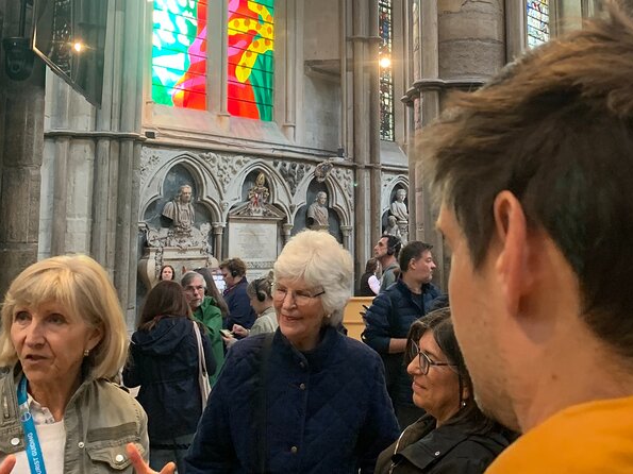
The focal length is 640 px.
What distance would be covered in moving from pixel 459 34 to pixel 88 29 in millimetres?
2659

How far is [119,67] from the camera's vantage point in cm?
960

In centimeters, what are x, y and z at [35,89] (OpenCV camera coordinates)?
(-177, -93, 402)

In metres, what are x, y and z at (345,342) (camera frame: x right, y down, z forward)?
(0.09, 0.32, 1.94)

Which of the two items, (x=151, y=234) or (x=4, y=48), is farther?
(x=151, y=234)

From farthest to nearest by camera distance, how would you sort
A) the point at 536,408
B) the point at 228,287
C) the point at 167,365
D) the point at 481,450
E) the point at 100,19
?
1. the point at 228,287
2. the point at 100,19
3. the point at 167,365
4. the point at 481,450
5. the point at 536,408

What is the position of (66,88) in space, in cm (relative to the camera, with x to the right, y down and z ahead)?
(-360, -214, 921)

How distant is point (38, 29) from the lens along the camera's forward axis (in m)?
3.46

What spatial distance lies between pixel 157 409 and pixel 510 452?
9.73 ft

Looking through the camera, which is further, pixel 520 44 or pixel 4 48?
pixel 520 44

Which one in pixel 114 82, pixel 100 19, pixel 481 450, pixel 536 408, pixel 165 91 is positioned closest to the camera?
pixel 536 408

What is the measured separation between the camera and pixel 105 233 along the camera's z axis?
921 cm

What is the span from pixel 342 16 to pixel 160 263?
23.3 ft

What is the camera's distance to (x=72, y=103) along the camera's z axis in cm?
929

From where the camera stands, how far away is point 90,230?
30.2 ft

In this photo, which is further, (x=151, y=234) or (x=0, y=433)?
(x=151, y=234)

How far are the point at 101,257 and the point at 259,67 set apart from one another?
606 cm

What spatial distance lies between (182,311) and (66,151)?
6665mm

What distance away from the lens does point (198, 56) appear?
1236 cm

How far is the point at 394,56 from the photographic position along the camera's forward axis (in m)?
15.5

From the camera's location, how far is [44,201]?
359 inches

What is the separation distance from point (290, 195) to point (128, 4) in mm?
4699

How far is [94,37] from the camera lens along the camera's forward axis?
446cm
